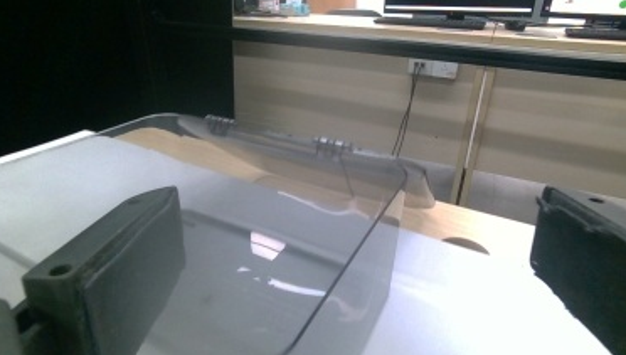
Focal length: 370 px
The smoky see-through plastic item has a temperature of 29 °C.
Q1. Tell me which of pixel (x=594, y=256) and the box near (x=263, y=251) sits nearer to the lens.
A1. Pixel (x=594, y=256)

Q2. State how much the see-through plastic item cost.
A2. Can't tell its price from the photo.

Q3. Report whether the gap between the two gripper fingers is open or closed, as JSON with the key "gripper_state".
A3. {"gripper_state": "open"}

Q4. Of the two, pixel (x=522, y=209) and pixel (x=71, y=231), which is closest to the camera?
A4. Pixel (x=71, y=231)

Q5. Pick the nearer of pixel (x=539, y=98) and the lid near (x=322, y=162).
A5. The lid near (x=322, y=162)

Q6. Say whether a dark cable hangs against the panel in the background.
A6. Yes, a dark cable hangs down the panel from a wall socket.

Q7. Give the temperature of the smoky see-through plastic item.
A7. 29 °C

